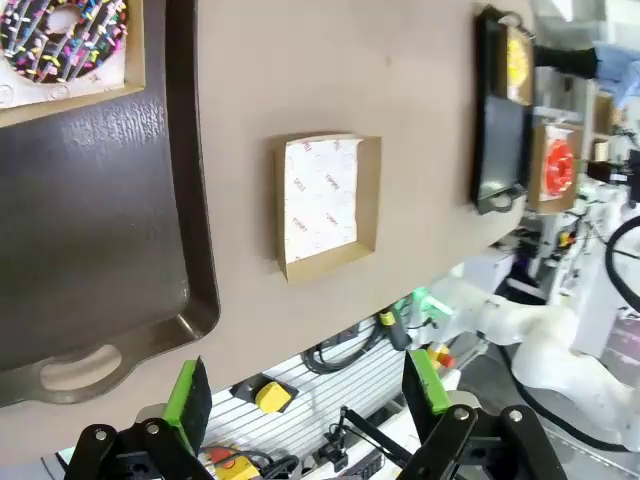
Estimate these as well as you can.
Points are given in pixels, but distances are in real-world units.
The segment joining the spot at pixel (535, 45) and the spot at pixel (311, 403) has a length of 0.958 m.
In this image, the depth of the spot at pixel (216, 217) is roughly 0.329 m.
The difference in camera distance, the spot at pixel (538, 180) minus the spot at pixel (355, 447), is -0.354 m.
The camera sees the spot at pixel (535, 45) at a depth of 0.618 m.
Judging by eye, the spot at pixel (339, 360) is 0.779 m from the camera.
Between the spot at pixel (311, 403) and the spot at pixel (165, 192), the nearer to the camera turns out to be the spot at pixel (165, 192).
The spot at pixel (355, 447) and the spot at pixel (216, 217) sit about 0.772 m from each other.
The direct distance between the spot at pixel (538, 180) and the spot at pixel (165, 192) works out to 0.517 m.
